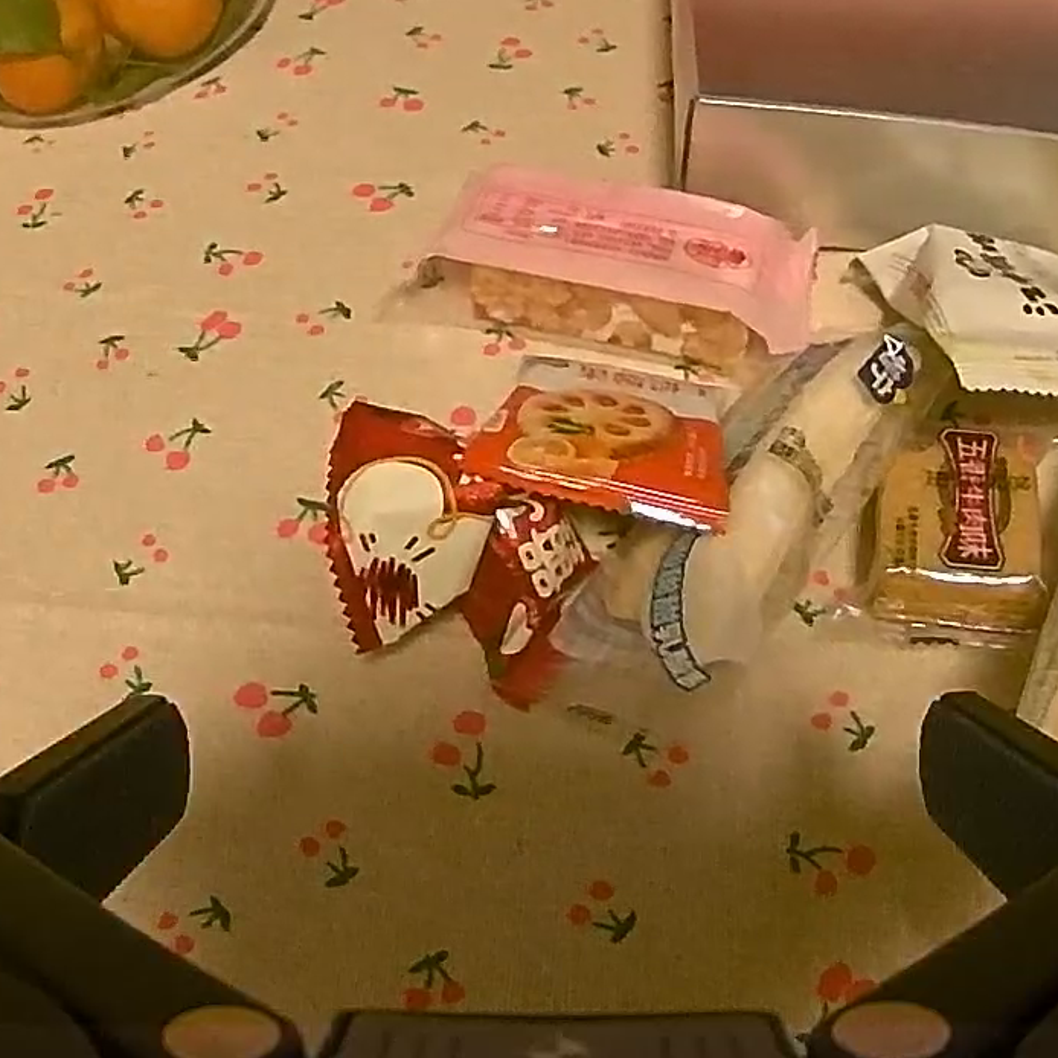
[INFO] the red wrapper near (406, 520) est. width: 3.1 cm.
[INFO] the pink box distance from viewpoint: 36.9 cm.
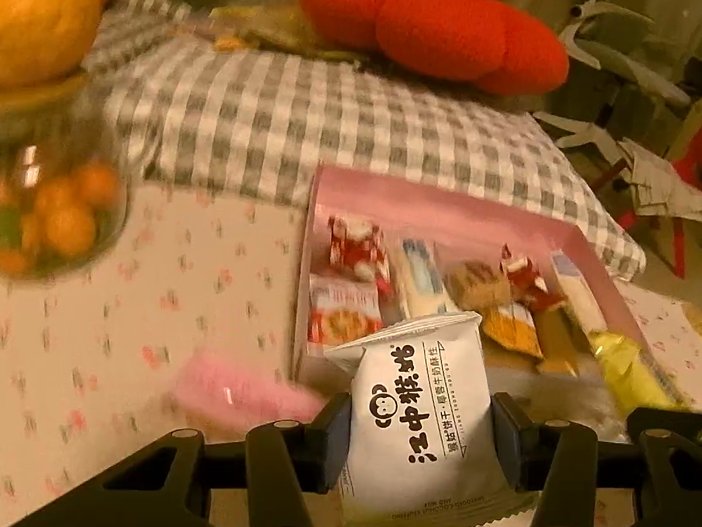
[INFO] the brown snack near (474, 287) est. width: 4.4 cm.
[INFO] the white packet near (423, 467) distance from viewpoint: 13.4 cm.
